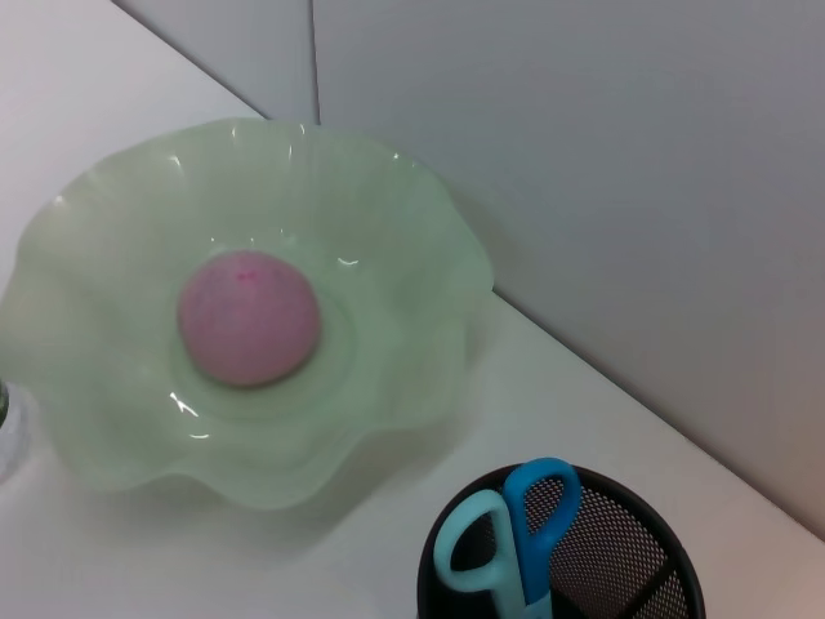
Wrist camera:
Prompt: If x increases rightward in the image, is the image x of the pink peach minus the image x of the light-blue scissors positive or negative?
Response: negative

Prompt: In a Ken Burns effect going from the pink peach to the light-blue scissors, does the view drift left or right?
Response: right

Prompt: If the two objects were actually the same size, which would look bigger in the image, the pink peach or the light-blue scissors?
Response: the light-blue scissors

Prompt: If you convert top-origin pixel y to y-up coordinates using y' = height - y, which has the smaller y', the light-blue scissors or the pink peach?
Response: the light-blue scissors

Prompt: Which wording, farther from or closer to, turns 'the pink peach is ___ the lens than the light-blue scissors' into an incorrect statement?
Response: closer to

